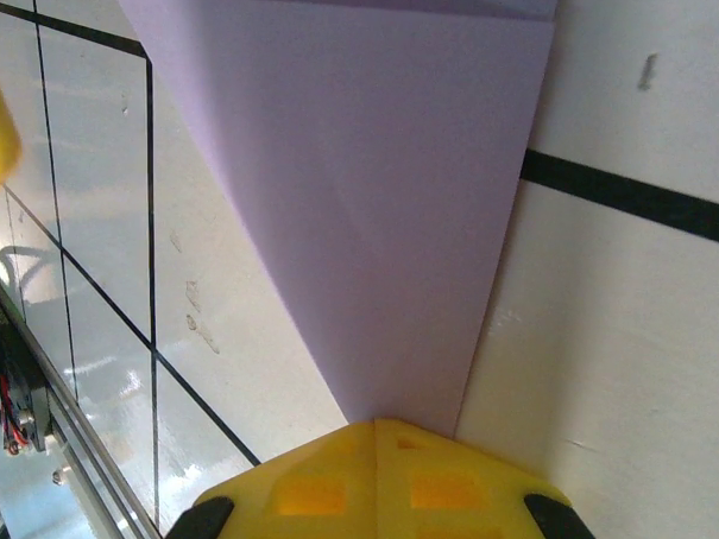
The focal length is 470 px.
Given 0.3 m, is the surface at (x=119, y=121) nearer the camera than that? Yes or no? Yes.
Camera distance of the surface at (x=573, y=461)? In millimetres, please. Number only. 67
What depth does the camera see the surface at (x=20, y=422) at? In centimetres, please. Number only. 33.4
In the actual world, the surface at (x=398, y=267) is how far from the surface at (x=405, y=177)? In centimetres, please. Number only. 1.6
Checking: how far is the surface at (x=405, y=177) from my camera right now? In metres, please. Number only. 0.076
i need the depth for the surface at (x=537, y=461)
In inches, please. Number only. 2.8
